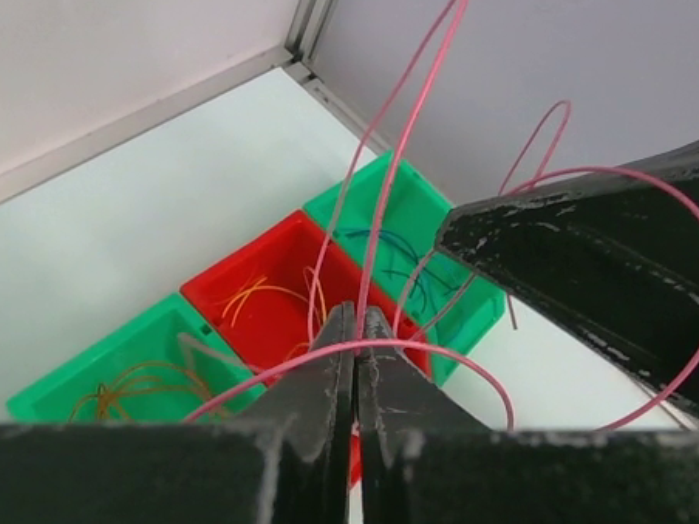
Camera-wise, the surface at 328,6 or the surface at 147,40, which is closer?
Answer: The surface at 147,40
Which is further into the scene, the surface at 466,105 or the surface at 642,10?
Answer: The surface at 466,105
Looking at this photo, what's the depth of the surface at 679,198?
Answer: 14.4 cm
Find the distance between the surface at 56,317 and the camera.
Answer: 45.0 cm
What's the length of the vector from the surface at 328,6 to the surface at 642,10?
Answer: 33.3 cm
